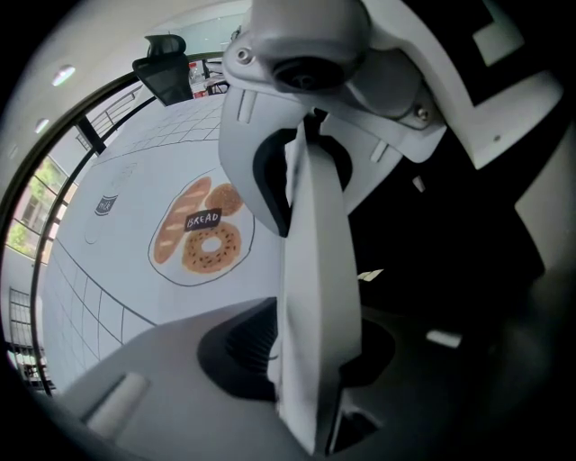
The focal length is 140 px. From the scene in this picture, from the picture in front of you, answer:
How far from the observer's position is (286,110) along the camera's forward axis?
4.7cm

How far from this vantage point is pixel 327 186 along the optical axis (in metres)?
0.081

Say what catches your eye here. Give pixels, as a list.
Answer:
- chair (165, 74)

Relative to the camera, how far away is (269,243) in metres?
0.139

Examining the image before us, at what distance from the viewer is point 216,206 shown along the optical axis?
0.150 m

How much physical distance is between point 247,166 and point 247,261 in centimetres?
9.1

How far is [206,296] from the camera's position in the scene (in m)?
0.109

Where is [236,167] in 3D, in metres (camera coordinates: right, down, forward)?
(-0.031, -0.036, 0.071)

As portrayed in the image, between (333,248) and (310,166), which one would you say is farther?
(310,166)

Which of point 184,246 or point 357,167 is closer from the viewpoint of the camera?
point 357,167

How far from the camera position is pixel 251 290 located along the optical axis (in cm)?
11.8

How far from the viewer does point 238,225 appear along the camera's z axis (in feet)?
0.470

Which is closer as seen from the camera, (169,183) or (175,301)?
(175,301)

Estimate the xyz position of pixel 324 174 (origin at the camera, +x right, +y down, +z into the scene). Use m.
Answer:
(0.023, -0.038, 0.087)

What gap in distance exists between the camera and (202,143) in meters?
0.204

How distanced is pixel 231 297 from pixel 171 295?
6.7cm

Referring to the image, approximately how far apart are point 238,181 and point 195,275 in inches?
4.13

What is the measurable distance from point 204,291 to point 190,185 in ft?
0.477
